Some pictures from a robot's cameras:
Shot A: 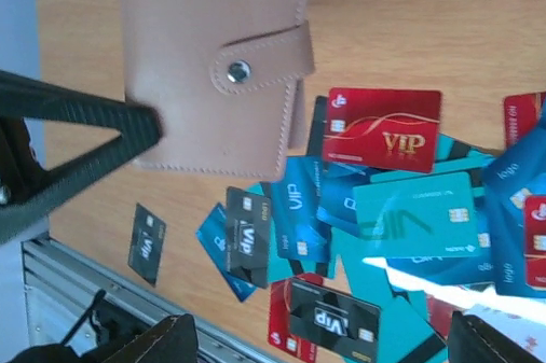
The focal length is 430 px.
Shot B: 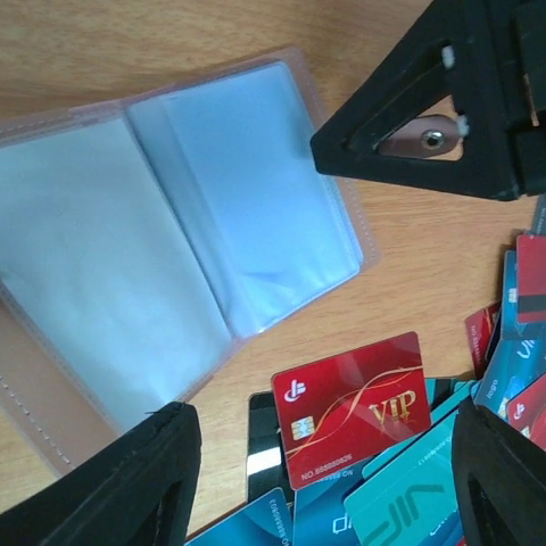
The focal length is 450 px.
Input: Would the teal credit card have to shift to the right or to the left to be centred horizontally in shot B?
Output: left
